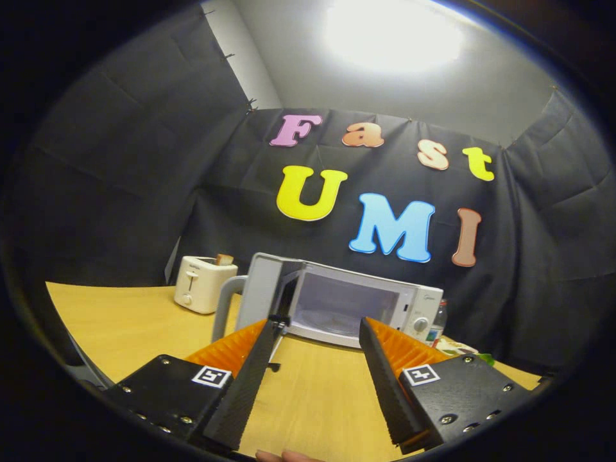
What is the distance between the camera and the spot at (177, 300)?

472 millimetres from the camera.

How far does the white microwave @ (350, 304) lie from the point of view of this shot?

I'd estimate 610 millimetres.

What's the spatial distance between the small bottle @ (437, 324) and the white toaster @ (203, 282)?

I get 625 millimetres.

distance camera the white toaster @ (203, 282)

Estimated at 485 millimetres.

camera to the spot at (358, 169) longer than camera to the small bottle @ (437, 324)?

yes

